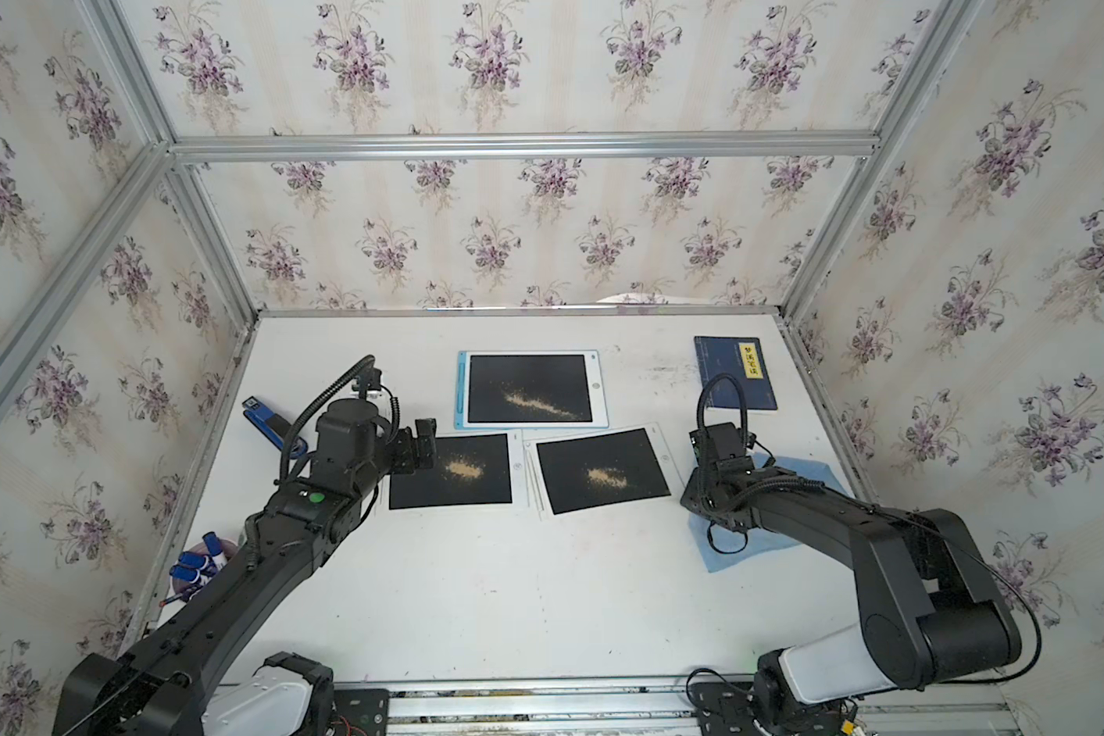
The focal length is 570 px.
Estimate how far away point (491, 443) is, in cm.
102.1
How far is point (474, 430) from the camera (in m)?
1.04
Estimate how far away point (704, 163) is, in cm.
104.0
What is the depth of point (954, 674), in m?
0.44
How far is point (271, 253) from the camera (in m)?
1.17
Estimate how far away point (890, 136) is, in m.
0.95
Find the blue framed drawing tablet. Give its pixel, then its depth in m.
(496, 391), 1.098 m
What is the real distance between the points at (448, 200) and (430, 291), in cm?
21.9
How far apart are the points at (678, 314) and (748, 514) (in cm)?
64.8
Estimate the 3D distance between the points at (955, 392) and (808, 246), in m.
0.42
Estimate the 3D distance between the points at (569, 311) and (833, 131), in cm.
58.8
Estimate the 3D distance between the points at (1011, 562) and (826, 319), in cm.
55.8
